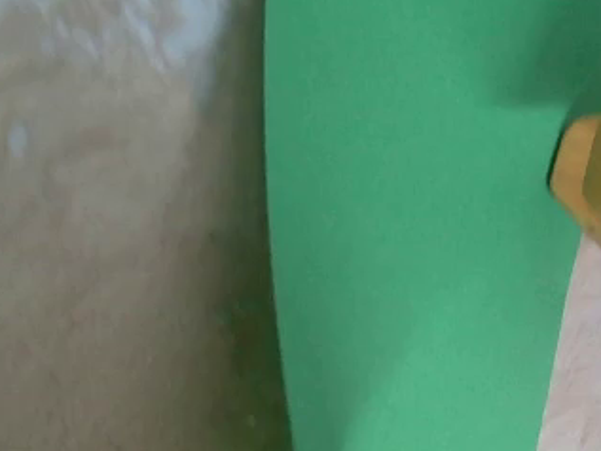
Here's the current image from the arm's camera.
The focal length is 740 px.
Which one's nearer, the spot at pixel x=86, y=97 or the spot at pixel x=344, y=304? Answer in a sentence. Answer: Between the spot at pixel x=86, y=97 and the spot at pixel x=344, y=304, the one closer to the camera is the spot at pixel x=86, y=97.
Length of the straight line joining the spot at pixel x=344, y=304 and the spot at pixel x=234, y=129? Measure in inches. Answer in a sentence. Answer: The actual distance between the spot at pixel x=344, y=304 and the spot at pixel x=234, y=129 is close to 1.3 in.
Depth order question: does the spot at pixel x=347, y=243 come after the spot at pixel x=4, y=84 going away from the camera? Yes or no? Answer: Yes.
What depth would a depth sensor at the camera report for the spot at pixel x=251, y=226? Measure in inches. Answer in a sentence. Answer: The distance between the lens and the spot at pixel x=251, y=226 is 3.8 in.
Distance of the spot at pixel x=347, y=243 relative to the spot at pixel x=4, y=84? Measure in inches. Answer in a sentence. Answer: The actual distance between the spot at pixel x=4, y=84 and the spot at pixel x=347, y=243 is close to 2.0 in.
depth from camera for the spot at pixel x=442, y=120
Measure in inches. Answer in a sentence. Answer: From the lens, the spot at pixel x=442, y=120 is about 4.5 in away.
